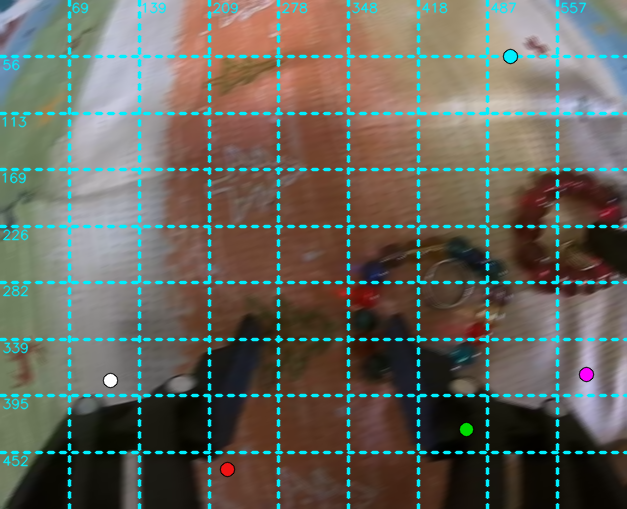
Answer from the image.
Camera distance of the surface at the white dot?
11.0 cm.

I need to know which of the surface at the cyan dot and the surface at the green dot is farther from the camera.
The surface at the cyan dot.

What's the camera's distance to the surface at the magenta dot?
10.4 cm.

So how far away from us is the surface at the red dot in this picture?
10.0 cm.

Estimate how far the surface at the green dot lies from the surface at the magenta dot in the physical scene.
10.2 cm.

